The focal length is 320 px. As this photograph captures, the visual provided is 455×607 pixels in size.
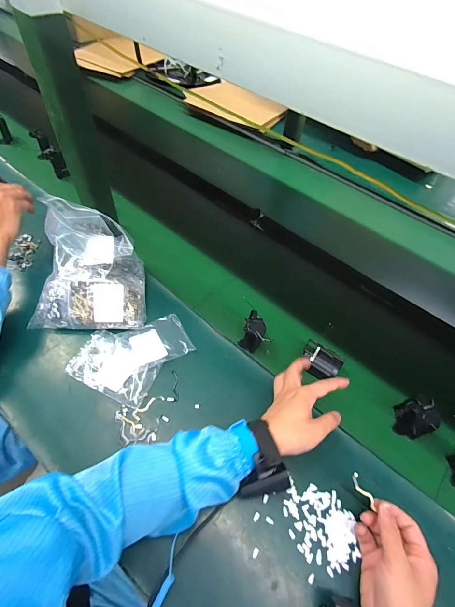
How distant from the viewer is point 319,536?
0.438m

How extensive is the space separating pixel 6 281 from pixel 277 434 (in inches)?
19.92

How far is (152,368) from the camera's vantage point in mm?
552

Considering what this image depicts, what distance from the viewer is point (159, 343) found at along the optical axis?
579 mm

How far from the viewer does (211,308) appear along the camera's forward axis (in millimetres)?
661

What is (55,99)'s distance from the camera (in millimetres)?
421

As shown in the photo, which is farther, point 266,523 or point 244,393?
point 244,393

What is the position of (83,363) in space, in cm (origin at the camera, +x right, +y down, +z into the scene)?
(-24.9, 10.4, 55.6)

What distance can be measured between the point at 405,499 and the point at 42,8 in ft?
2.516

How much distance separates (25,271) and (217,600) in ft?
2.166

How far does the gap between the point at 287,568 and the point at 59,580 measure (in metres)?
0.284

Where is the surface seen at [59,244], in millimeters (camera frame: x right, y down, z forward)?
(-311, -108, 594)

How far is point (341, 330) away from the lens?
76.2 centimetres

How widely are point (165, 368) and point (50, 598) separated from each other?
323 millimetres

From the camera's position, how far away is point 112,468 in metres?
0.372

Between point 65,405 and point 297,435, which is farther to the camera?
point 65,405

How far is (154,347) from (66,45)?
43.9 centimetres

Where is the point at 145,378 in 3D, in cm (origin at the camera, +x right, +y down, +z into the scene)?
(-13.9, 12.7, 54.5)

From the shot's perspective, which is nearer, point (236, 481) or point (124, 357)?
point (236, 481)

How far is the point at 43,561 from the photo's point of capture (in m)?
0.280

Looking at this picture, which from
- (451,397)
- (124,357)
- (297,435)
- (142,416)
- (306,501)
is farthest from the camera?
(451,397)

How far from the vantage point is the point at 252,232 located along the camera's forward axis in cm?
81.3

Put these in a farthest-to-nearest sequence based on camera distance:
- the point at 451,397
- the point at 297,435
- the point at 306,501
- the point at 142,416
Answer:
the point at 451,397
the point at 142,416
the point at 306,501
the point at 297,435
